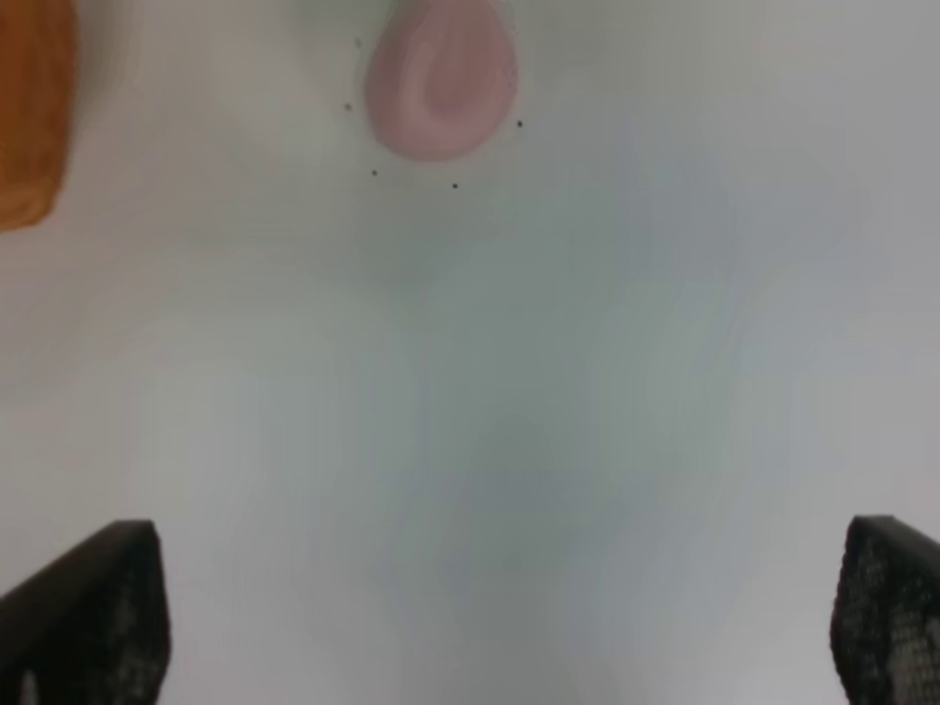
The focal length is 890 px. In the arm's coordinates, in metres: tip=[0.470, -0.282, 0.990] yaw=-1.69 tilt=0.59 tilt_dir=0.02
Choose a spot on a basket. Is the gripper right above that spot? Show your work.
Basket: at (30, 119)
Spot straight below the gripper: (515, 540)
Error right in the picture ≈ -0.174 m
Error up in the picture ≈ 0.152 m
Picture right, in the arm's axes = (cos(yaw), sin(yaw)) = (cos(-1.69), sin(-1.69)) = (-0.119, -0.993)
Picture up, in the arm's axes = (-sin(yaw), cos(yaw)) = (0.993, -0.119)
Move = error right × picture right + error up × picture up = -0.174 × (-0.119, -0.993) + 0.152 × (0.993, -0.119) = (0.172, 0.155) m
Goal = tip + move = (0.470, -0.282) + (0.172, 0.155) = (0.642, -0.127) m
Length of the move = √(0.172² + 0.155²) = 0.232 m
Lined up (within 0.02 m)? 0.232 ≥ 0.02, so no
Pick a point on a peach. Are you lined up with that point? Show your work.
Peach: at (438, 81)
Spot straight below the gripper: (515, 540)
Error right in the picture ≈ -0.029 m
Error up in the picture ≈ 0.182 m
Picture right, in the arm's axes = (cos(yaw), sin(yaw)) = (cos(-1.69), sin(-1.69)) = (-0.119, -0.993)
Picture up, in the arm's axes = (-sin(yaw), cos(yaw)) = (0.993, -0.119)
Move = error right × picture right + error up × picture up = -0.029 × (-0.119, -0.993) + 0.182 × (0.993, -0.119) = (0.184, 0.007) m
Goal = tip + move = (0.470, -0.282) + (0.184, 0.007) = (0.654, -0.275) m
Length of the move = √(0.184² + 0.007²) = 0.184 m
Lined up (within 0.02 m)? 0.184 ≥ 0.02, so no
